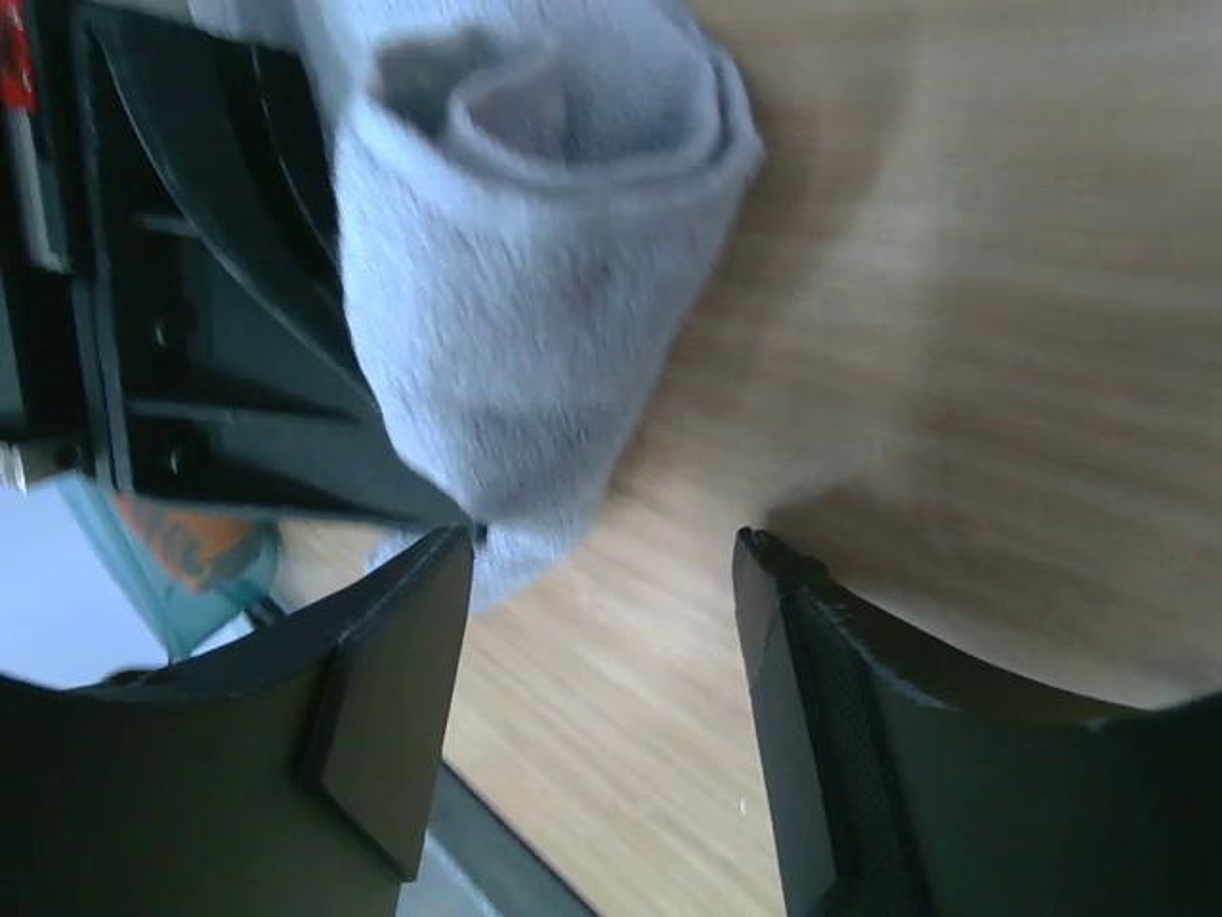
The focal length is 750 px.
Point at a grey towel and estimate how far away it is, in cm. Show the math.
Pixel: (548, 96)
Endpoints: (346, 301), (749, 112)
Span in pixels = sqrt((749 - 346)**2 + (301 - 112)**2) = 445 px
Actual span ~ 6.9 cm
Depth = focal length * actual span / span in pixels = 750 * 6.9 / 445 = 11.6 cm
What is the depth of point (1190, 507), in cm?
9.1
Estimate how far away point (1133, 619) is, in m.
0.102
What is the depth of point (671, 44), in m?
0.110
